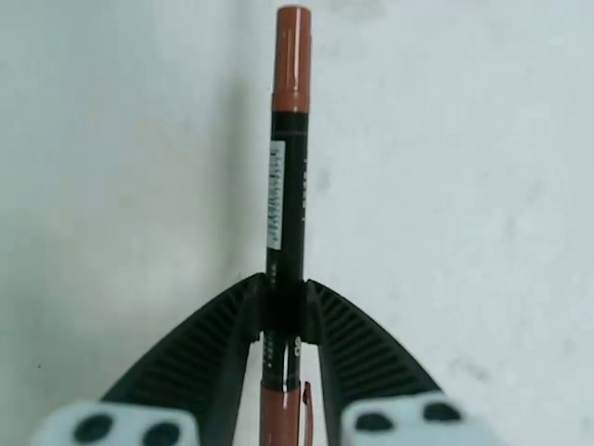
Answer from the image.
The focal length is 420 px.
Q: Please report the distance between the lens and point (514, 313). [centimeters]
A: Looks like 17 cm.
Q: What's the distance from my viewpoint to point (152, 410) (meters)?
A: It's 0.08 m away.
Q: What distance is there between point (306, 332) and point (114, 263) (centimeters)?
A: Around 9 cm, point to point.
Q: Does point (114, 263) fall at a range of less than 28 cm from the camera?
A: Yes.
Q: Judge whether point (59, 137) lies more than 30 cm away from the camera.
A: No.
